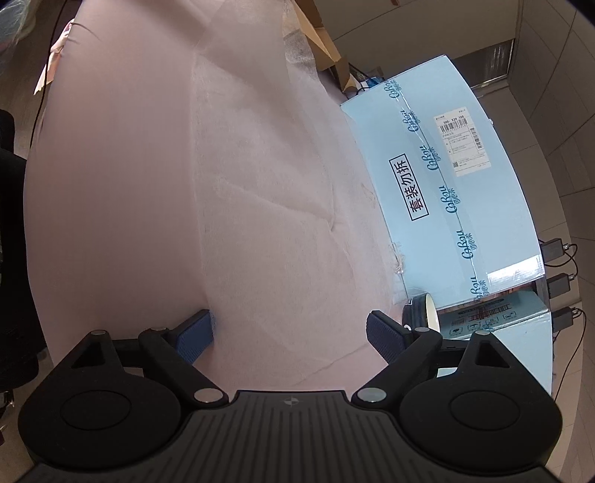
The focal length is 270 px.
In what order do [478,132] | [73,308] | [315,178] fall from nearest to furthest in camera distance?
[73,308] → [315,178] → [478,132]

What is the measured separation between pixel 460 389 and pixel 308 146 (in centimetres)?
32.9

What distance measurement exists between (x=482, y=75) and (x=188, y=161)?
170.78 inches

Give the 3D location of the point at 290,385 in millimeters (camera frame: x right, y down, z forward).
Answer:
(1, 97, 180)

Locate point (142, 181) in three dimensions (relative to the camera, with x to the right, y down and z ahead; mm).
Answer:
(-83, -38, 138)

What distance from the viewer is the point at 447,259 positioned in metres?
0.442

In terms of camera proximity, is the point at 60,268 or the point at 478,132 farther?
the point at 478,132

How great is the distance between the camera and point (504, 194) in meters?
0.372

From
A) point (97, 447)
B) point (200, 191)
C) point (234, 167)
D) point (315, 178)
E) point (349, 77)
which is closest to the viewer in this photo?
point (97, 447)

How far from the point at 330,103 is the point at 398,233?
0.294 meters

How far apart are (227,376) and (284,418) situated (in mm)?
108

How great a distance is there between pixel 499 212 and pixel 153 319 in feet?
1.687

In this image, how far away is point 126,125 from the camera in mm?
137

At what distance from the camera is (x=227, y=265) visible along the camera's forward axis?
6.78 inches

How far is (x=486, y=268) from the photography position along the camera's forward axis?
397 mm

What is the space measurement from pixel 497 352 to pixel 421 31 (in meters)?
2.846

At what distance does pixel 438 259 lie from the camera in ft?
1.484

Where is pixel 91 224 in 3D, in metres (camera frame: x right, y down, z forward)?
(-0.095, -0.011, 0.109)

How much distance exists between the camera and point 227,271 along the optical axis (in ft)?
0.560

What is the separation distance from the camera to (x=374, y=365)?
29.4 cm

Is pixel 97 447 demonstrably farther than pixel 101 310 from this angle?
No

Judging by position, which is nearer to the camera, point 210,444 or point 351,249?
point 210,444

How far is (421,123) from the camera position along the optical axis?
45.6 centimetres
